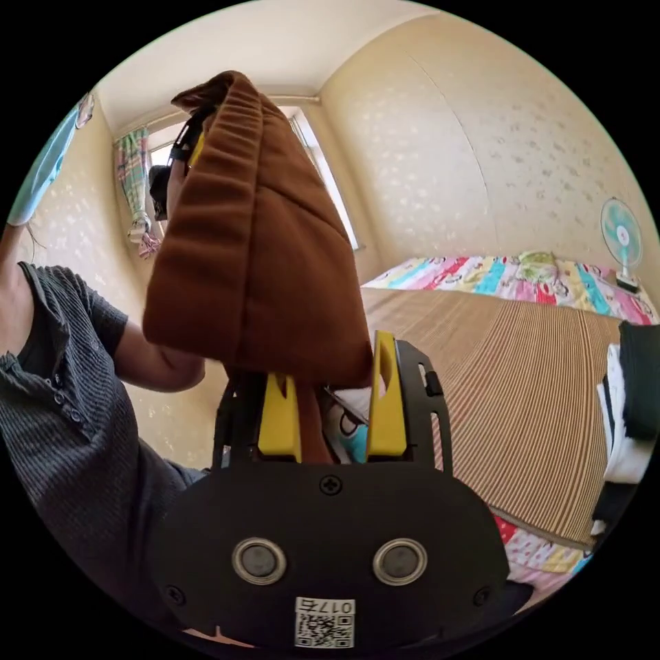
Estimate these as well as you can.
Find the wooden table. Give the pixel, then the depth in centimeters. not in frame
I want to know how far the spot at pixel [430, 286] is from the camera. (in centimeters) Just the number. 119.9
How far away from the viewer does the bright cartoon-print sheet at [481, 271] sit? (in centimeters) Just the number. 108.3
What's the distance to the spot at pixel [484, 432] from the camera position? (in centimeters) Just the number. 35.6
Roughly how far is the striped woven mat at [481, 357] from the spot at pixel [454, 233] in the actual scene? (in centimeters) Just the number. 150.9
